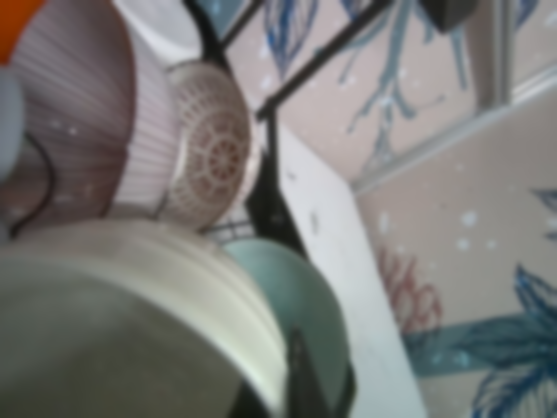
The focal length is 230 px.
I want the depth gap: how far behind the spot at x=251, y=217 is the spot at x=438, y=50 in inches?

About 8.9 inches.

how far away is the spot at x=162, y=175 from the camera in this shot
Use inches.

About 4.3 inches.

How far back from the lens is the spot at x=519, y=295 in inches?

About 18.9 inches.

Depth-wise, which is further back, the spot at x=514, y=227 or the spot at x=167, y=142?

The spot at x=514, y=227.

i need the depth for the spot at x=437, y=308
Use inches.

About 22.3 inches.

